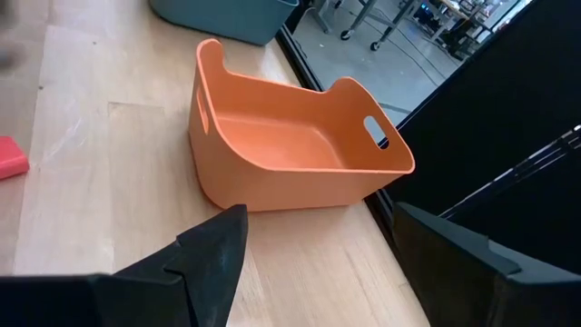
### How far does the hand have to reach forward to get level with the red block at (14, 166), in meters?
Roughly 0.07 m ahead of the tips.

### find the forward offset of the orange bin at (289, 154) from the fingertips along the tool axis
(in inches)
Around 8 in forward.

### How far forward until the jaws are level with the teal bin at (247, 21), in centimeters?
Approximately 36 cm.

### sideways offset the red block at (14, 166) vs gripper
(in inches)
7 in to the left, roughly.

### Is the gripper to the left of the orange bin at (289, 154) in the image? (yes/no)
No.

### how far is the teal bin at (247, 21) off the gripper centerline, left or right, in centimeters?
Looks like 7 cm to the left.

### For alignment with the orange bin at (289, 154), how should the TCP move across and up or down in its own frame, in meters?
It's 0.01 m to the left and 0.05 m down in the gripper's frame.

